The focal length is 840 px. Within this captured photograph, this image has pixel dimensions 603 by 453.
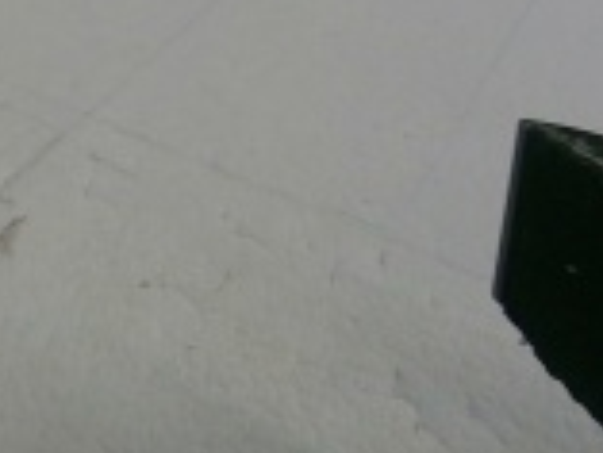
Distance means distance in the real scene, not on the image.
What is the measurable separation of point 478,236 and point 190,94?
0.232 ft

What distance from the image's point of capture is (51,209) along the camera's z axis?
166 millimetres

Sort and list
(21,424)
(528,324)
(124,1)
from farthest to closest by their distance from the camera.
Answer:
(124,1) → (21,424) → (528,324)

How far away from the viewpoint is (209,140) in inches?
7.22

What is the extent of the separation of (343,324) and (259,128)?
54 mm

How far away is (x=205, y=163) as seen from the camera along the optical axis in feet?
0.584

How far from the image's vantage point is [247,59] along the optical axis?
20.4 centimetres

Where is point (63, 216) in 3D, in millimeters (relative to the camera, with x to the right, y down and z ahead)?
(-48, -2, 165)

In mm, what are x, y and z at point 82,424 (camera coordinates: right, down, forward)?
(-35, 32, 134)

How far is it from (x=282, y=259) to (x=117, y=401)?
4.2 centimetres

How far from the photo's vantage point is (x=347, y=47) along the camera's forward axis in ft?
0.685

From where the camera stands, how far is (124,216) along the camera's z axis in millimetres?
166

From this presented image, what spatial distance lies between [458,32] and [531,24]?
0.018 m

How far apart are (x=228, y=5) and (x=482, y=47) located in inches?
2.53

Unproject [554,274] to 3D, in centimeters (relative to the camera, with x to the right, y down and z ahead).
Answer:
(2.6, 0.5, 9.9)

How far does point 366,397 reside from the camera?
0.465 feet

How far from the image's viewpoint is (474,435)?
0.457 feet

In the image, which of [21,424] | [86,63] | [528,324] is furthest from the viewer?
[86,63]

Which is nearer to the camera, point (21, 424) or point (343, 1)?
point (21, 424)

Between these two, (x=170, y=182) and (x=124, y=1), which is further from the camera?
(x=124, y=1)

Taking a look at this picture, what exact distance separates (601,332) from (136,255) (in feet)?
0.295

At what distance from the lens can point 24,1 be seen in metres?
0.220

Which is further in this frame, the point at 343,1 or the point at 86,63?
the point at 343,1
